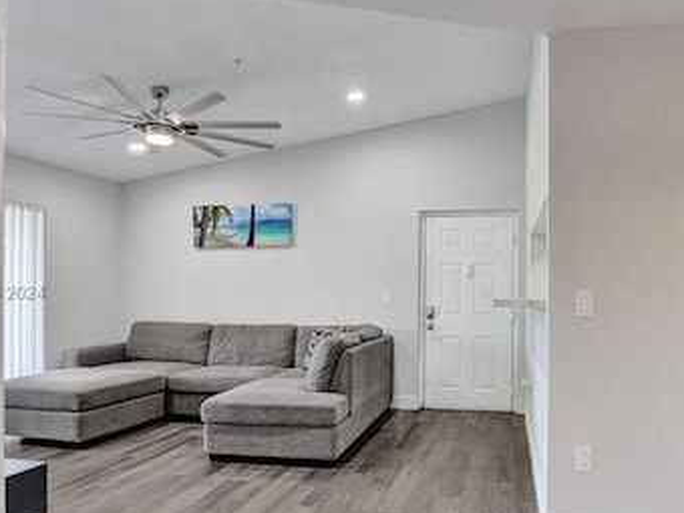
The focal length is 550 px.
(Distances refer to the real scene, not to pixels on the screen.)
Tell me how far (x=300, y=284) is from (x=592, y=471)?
410 cm

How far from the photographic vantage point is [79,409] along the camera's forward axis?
4441 mm

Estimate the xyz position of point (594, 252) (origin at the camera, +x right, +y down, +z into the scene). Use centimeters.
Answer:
(117, -2, 239)

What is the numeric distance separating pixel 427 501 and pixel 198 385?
9.37 ft

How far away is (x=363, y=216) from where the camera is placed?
5842mm

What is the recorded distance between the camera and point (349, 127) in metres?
5.71

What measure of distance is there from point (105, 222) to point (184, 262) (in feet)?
3.24

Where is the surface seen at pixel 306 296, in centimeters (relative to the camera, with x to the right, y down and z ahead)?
(-33, 45, 603)

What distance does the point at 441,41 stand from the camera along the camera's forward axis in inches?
150

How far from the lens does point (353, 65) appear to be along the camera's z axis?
13.6 ft

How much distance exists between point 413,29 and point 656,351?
2.46 meters

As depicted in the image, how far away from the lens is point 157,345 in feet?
20.7

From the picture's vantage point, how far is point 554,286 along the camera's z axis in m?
2.46

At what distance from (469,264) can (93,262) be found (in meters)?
4.13

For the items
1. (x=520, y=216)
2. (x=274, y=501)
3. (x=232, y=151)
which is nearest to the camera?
(x=274, y=501)

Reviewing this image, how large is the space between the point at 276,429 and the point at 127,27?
2617mm

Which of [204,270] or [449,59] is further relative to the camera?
[204,270]

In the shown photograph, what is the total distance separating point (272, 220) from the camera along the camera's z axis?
244 inches

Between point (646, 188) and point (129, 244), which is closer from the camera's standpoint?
point (646, 188)

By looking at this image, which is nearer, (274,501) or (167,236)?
(274,501)

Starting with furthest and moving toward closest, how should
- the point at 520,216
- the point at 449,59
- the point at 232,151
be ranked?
the point at 232,151
the point at 520,216
the point at 449,59

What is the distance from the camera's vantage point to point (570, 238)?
2.43 metres

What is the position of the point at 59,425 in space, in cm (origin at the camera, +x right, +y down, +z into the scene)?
(-208, 129, 447)
